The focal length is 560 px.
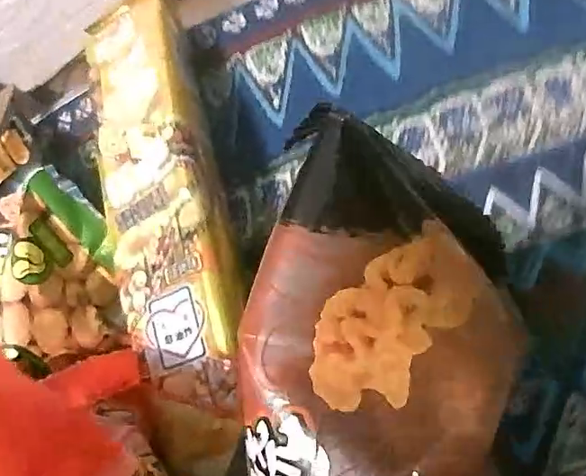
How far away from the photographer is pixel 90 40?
0.216m

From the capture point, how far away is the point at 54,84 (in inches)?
38.82

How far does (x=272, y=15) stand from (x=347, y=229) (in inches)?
5.92

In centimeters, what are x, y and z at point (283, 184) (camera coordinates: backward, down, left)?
(-20.1, -1.9, 0.4)

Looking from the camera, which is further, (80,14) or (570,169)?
(80,14)

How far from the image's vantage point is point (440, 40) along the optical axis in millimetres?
180

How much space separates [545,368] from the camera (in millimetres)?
145

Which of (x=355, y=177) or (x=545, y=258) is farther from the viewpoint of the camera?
(x=545, y=258)

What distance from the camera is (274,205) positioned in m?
0.200

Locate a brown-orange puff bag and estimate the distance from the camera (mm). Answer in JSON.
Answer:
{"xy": [390, 443], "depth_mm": 82}

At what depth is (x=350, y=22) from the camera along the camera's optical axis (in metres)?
0.195

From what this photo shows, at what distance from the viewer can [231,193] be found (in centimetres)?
20.9

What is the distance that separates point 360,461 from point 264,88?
16.0 cm

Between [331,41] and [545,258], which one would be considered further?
[331,41]

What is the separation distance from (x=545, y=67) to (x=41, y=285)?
0.599ft

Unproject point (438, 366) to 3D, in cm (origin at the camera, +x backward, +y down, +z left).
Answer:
(-8.5, 2.0, -2.3)

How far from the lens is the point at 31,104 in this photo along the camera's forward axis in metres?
0.969

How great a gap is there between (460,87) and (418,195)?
0.100 meters
